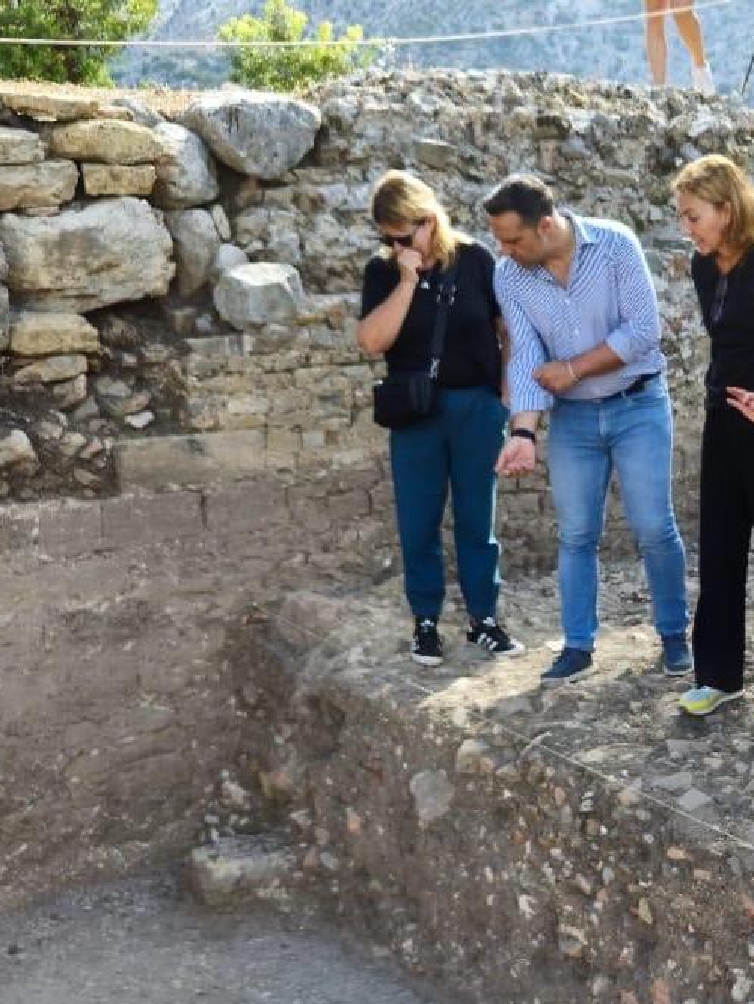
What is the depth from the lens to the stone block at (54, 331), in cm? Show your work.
Edges: (9, 334), (99, 337)
Actual size parallel to the image plane: about 33.9 cm
Size in the image = sqrt((99 - 9)^2 + (337 - 334)^2) = 90 px
Focal length: about 1480 px
Distance = focal length * actual size / size in the image = 1480 * 33.9 / 90 = 557.5 cm
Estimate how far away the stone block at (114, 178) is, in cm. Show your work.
Edges: (81, 180), (157, 180)
Actual size parallel to the image plane: about 29.0 cm
Size in the image = 157 - 81 = 76 px
Distance = focal length * actual size / size in the image = 1480 * 29.0 / 76 = 564.7 cm
